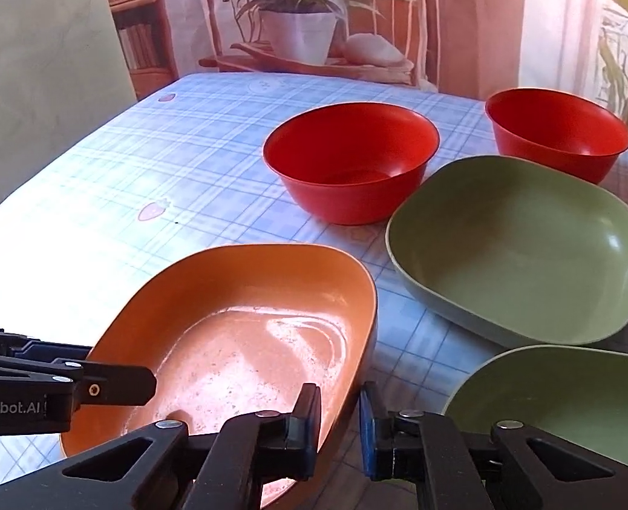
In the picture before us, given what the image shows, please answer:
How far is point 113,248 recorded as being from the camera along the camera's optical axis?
332 millimetres

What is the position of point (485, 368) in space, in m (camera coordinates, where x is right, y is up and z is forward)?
(0.070, -0.046, 0.173)

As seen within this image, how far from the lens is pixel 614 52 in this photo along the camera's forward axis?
39.5 cm

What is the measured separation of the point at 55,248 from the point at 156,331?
21.8 centimetres

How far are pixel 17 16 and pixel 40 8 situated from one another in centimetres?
6.2

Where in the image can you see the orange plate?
[239,342]

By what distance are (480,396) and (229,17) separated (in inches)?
28.71

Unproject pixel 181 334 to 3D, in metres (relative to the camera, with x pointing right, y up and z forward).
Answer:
(-0.063, -0.037, 0.209)

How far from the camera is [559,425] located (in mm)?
172

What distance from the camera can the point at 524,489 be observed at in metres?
0.06

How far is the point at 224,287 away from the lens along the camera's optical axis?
8.44 inches

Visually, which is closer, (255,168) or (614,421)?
(614,421)

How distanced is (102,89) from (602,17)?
1096mm

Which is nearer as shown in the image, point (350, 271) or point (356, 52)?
point (350, 271)

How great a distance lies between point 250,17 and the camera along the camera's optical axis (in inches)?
26.35

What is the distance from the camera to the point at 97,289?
0.30 meters

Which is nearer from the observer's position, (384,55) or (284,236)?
(284,236)

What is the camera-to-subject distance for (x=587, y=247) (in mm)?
247
